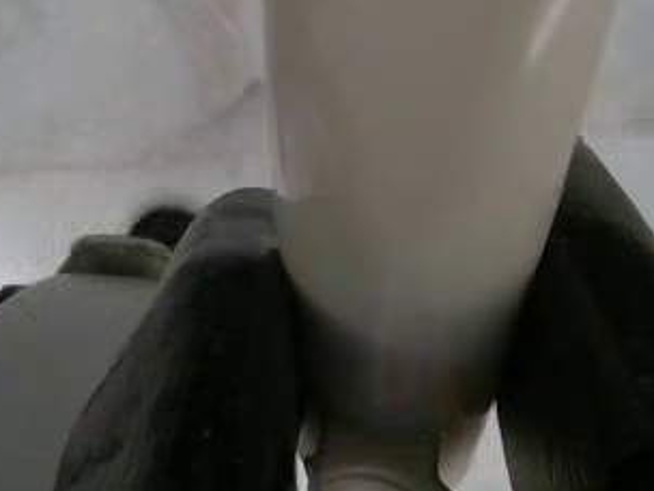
How far from the camera would you say pixel <87, 203> is? Answer in a sentence.

Pixel <87, 203> appears at a camera distance of 650mm.

camera to pixel <20, 162> distance pls
Answer in a sentence.

Pixel <20, 162> sits 633mm from the camera.

In terms of distance from the camera, by what margin does pixel <446, 468> exceed pixel <414, 125>? Answer in a sentence.

The depth gap between pixel <414, 125> and the farther pixel <446, 468> is 24mm.

Pixel <321, 442> is how far from the camera? Answer in a sentence.

The distance between the lens and pixel <321, 442> is 80mm.

At what distance from the camera does pixel <57, 1> appear? Answer in a sentence.

Pixel <57, 1> appears at a camera distance of 610mm.

Give me the range from the camera to pixel <76, 201>. Answer in a sentence.

Pixel <76, 201> appears at a camera distance of 648mm.

